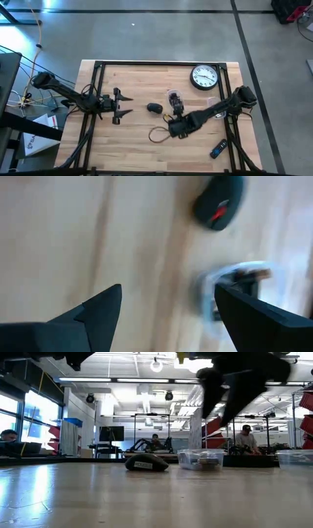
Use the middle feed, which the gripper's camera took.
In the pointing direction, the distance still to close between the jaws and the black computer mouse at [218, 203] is 12.1cm.
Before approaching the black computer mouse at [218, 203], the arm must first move 6.9cm to the right and 5.8cm up.
